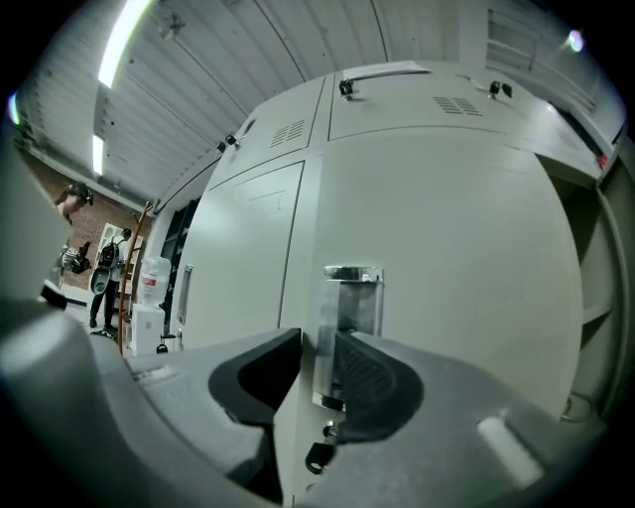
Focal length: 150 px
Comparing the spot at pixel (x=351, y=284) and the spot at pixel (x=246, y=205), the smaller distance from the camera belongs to the spot at pixel (x=351, y=284).
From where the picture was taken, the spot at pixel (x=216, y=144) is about 1.554 m away.
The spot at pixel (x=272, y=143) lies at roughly 0.239 m from the camera.
